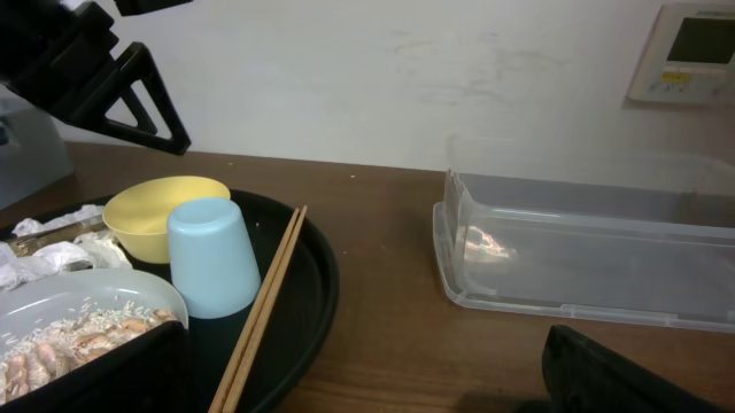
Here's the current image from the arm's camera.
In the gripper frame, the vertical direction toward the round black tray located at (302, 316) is down.
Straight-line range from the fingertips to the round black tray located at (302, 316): 9.6in.
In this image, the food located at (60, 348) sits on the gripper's left.
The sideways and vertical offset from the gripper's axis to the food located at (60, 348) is 8.8in left and 5.4in down.
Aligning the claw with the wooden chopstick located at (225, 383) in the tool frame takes 3.8in left and 5.8in down.
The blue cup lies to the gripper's left.
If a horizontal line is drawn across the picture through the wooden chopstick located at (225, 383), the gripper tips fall above it.
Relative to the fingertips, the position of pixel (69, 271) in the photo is higher.
